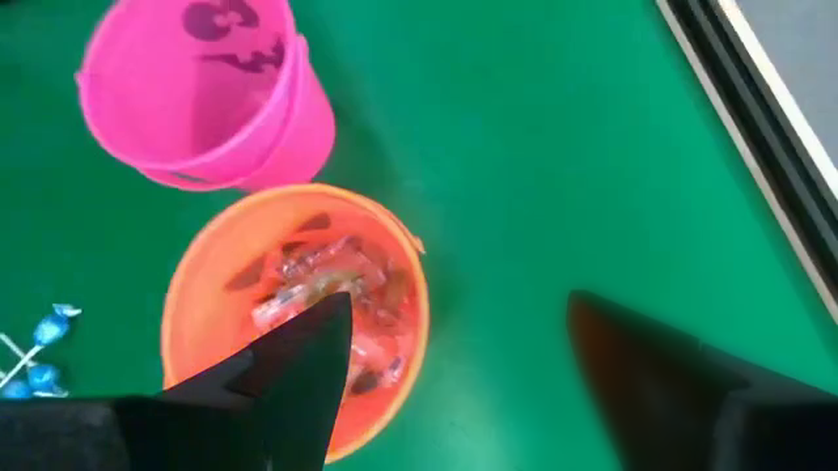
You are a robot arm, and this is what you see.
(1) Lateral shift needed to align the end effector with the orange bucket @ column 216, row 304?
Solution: left: 5.5 inches
